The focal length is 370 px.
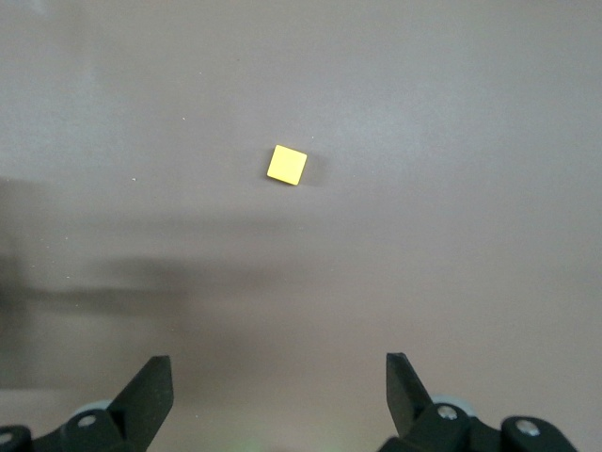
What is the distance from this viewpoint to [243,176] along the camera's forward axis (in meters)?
0.613

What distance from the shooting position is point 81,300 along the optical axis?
66.1 centimetres

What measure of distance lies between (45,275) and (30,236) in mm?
74

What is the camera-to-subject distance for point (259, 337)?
66.2 centimetres

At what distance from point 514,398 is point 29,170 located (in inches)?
37.78

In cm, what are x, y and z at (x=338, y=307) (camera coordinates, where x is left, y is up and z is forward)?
(-6.2, -14.2, 64.8)

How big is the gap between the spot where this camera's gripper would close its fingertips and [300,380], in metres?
0.558

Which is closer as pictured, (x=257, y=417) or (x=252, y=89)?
(x=252, y=89)

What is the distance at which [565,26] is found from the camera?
55.8 centimetres

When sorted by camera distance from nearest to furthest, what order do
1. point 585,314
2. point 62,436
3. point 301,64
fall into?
point 62,436
point 301,64
point 585,314

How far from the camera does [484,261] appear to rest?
62.5 centimetres

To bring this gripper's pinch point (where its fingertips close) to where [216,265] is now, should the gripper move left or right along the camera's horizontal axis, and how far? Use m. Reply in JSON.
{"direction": "left", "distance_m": 0.142}

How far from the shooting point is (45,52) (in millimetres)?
589

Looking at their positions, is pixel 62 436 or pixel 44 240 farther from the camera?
pixel 44 240

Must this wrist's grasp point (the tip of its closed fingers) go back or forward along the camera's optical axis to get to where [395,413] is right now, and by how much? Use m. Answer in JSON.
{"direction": "back", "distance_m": 0.027}

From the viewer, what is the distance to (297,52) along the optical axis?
577mm

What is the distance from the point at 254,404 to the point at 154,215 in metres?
0.397

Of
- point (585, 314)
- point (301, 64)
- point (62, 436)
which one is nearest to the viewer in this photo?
point (62, 436)

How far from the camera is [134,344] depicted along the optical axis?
672 mm

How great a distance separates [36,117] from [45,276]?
0.279m

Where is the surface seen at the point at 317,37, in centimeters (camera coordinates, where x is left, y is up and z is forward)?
(-2.2, 30.0, 57.2)

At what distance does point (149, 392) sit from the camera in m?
0.129

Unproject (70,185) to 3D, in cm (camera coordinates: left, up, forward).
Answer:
(40.4, 7.3, 62.4)

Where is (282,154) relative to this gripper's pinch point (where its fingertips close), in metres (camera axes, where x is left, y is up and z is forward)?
(0.022, 0.175, 0.414)

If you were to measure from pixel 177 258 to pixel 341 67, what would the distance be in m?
0.425

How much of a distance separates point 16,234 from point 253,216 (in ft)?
1.404
